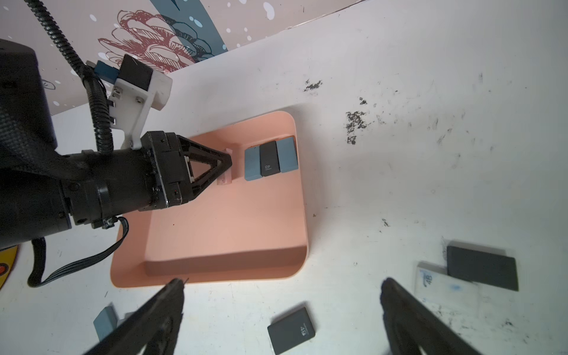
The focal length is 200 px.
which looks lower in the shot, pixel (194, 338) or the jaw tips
pixel (194, 338)
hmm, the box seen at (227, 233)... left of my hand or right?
left
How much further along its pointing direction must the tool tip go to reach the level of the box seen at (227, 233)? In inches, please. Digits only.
5.8
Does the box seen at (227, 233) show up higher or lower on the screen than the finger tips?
higher
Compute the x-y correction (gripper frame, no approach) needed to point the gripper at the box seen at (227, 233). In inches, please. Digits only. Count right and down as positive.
-3.0, 3.9
